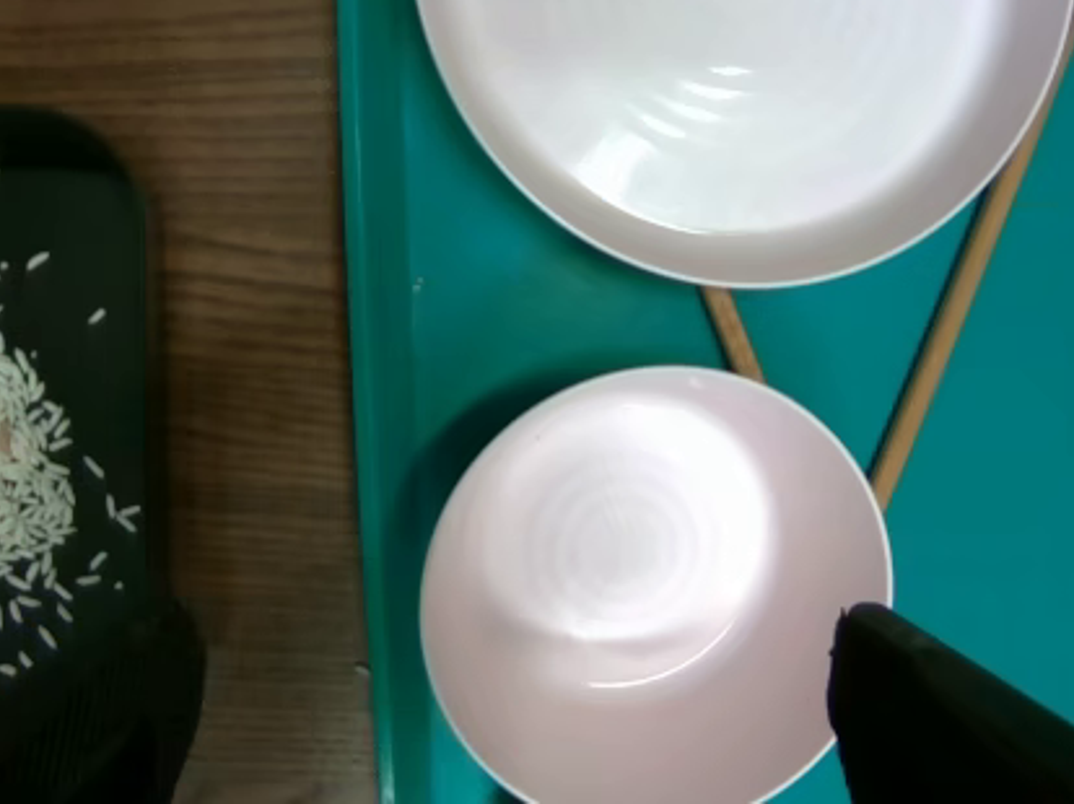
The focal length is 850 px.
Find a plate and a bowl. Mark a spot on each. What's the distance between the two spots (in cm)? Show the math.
Plate: at (740, 53), depth ≈ 24.4 cm
Bowl: at (649, 571), depth ≈ 25.0 cm
Gap in the image plane ≈ 15.4 cm
Depth gap = 25.0 − 24.4 = 0.6 cm
Distance = √(gap in the image plane² + depth gap²) = √(15.4² + 0.6²) = 15.4 cm
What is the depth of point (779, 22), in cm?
24.5
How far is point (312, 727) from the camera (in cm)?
25.1
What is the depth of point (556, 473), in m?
0.241
